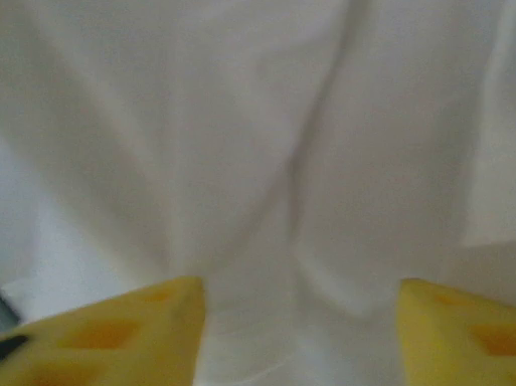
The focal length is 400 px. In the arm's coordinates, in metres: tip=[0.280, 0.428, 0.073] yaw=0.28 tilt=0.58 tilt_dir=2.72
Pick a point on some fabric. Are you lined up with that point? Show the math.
Fabric: at (308, 110)
Going straight down, the gripper lands at: (368, 234)
Error right in the picture ≈ -0.025 m
Error up in the picture ≈ 0.045 m
Picture right, in the arm's axes = (cos(yaw), sin(yaw)) = (cos(0.28), sin(0.28)) = (0.961, 0.276)
Picture up, in the arm's axes = (-sin(yaw), cos(yaw)) = (-0.276, 0.961)
Move = error right × picture right + error up × picture up = -0.025 × (0.961, 0.276) + 0.045 × (-0.276, 0.961) = (-0.036, 0.036) m
New position = tip + move = (0.280, 0.428) + (-0.036, 0.036) = (0.244, 0.464) m
Length of the move = √((-0.036)² + 0.036²) = 0.051 m
Lined up (within 0.02 m)? 0.051 ≥ 0.02, so no
